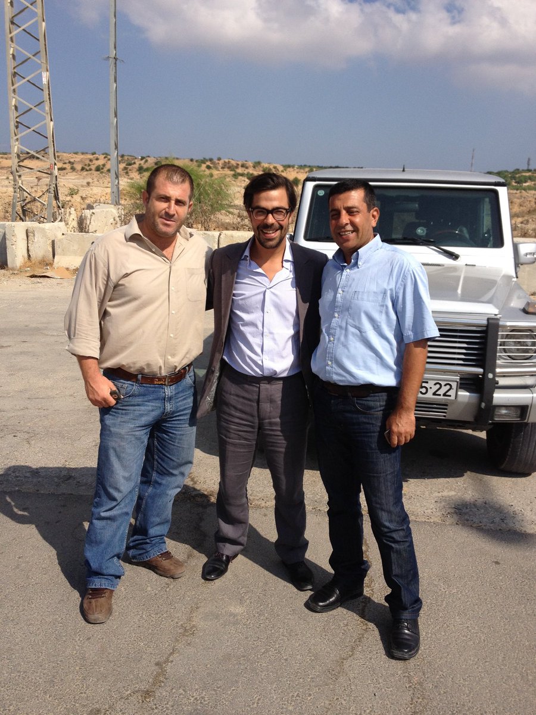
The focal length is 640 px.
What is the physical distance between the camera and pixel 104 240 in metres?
2.72

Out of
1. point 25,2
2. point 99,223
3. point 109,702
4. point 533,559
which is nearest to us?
point 109,702

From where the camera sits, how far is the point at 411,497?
13.2ft

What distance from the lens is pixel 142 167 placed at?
56750 mm

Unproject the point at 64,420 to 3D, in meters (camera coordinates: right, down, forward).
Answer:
(-1.65, 0.51, 5.16)

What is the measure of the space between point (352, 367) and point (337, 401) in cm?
17

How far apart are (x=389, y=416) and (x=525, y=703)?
113 centimetres

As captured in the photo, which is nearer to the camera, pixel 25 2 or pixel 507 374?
pixel 507 374

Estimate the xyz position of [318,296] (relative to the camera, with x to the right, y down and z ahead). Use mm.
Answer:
(232, -278, 2896)

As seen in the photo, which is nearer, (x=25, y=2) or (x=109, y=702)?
(x=109, y=702)

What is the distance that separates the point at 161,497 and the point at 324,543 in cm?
95

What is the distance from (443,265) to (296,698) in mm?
3340

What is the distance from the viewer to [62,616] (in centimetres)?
278

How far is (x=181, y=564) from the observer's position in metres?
3.16

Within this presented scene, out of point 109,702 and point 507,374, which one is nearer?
point 109,702

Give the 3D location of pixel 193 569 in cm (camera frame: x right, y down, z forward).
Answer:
(-37, 106, 318)

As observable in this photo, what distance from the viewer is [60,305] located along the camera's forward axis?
9953 millimetres

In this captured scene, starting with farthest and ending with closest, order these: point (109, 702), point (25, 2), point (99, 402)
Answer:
point (25, 2) > point (99, 402) > point (109, 702)

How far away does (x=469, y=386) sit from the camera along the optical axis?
377 centimetres

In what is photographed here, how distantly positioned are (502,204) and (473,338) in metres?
1.85

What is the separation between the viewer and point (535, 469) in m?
4.21

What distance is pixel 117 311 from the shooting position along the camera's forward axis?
274cm

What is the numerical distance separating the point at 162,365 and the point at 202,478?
1.59 m
